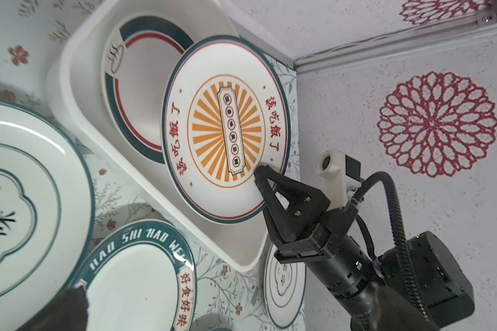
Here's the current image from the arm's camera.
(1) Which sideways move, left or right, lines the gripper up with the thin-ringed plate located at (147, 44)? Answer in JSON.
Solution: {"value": "left"}
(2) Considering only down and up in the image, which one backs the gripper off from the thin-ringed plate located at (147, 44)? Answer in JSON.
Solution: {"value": "down"}
